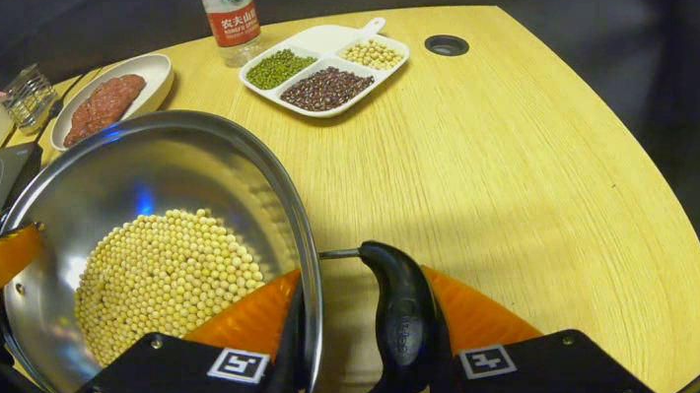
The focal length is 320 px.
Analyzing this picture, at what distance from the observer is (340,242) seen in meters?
0.203

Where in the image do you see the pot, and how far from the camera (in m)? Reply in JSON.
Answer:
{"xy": [148, 175], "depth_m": 0.211}

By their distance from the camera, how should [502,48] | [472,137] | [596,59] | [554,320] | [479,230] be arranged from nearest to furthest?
[554,320]
[479,230]
[472,137]
[502,48]
[596,59]

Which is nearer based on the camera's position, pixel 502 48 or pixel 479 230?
pixel 479 230

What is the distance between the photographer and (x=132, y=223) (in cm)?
21.7

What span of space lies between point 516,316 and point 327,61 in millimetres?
311

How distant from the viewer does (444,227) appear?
0.197 meters

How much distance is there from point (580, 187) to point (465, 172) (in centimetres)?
9.4

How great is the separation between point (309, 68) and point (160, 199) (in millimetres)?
206

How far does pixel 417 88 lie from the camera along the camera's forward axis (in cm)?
28.3

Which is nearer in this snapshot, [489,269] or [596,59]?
[489,269]

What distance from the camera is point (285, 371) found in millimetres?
75

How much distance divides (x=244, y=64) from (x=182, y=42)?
0.221 metres

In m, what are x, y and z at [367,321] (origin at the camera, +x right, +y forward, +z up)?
(0.009, 0.169, -0.083)

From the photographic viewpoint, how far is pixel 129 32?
39.9cm

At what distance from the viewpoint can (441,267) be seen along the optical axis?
0.593 ft

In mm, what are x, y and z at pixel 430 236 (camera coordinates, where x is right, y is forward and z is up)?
(50, 194, -30)

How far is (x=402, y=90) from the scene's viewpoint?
0.932 ft
